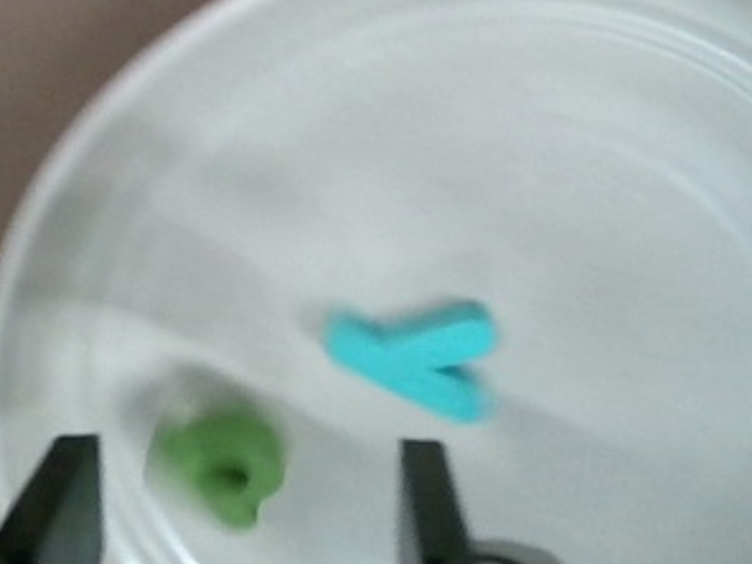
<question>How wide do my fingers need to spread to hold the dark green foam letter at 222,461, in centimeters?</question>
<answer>2.5 centimeters</answer>
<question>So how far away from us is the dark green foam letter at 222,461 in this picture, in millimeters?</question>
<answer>203 millimeters</answer>
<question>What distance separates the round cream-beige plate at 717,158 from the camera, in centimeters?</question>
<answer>18.1 centimeters</answer>
